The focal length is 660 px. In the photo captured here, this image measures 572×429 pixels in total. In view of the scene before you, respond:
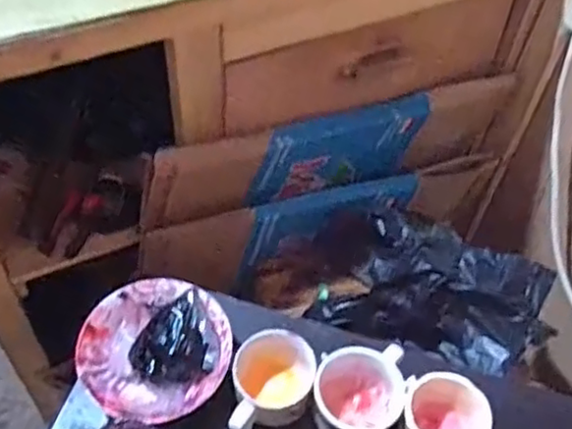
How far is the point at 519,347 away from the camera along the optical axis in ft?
2.536

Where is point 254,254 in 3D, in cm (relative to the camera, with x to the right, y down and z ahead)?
(-4.4, 5.5, 89.8)

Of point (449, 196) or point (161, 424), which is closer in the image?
point (161, 424)

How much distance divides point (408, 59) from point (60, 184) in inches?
18.11

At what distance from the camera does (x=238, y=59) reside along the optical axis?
0.716 meters

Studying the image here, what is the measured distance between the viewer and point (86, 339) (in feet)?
2.208

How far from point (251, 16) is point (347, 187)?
0.310 m

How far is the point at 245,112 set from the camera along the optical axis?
2.535 feet

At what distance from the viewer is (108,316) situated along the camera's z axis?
697 mm

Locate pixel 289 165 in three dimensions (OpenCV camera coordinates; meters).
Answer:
(0.004, -0.061, 0.827)

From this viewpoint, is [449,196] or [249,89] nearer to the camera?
[249,89]

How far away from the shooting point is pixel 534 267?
2.617ft

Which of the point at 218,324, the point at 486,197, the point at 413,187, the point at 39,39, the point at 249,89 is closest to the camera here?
the point at 39,39

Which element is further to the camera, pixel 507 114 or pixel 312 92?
pixel 507 114

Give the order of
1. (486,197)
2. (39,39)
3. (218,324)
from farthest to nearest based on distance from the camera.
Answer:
(486,197), (218,324), (39,39)

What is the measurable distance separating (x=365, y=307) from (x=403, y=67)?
30.3cm

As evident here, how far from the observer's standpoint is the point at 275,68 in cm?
75.4

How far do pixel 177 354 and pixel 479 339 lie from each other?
0.357m

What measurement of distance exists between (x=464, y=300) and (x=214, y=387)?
32.5 centimetres

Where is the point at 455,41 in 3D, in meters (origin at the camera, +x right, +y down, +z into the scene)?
(0.208, -0.212, 0.821)

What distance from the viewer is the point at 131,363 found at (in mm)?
687

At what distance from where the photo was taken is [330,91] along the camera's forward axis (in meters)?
0.806

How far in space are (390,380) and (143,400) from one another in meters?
0.245
